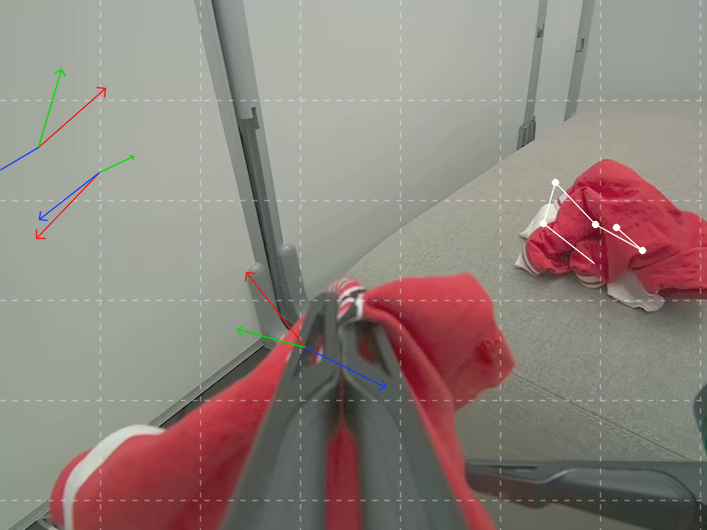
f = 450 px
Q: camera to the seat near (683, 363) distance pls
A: 38.7 centimeters
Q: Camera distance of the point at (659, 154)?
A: 74.6 centimeters
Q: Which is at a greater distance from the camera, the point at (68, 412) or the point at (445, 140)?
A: The point at (445, 140)
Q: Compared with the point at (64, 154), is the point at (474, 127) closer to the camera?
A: No
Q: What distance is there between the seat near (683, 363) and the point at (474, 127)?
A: 97.7 centimeters
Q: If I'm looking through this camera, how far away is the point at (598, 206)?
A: 44.7 centimeters
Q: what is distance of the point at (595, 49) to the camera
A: 127.0 centimeters
